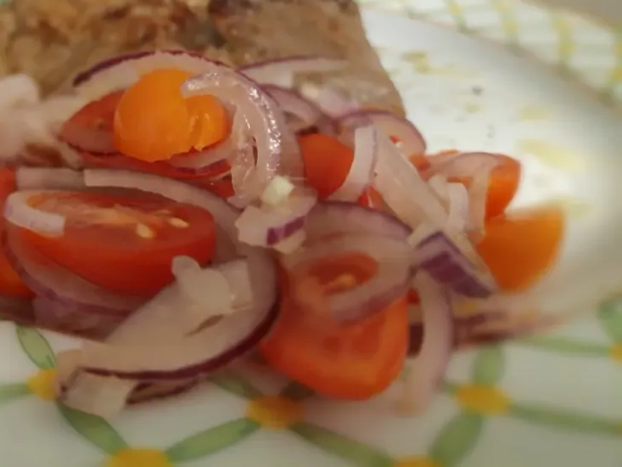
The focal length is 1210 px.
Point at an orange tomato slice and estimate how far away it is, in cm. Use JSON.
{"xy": [523, 245], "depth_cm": 24.5}
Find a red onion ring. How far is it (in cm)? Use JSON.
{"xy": [172, 338], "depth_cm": 21.0}
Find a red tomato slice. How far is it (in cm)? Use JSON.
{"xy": [124, 237], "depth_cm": 22.3}
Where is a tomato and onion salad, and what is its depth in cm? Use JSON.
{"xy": [194, 225], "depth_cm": 22.7}
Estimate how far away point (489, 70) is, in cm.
34.1
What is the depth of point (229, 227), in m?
0.23
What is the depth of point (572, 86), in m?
0.33
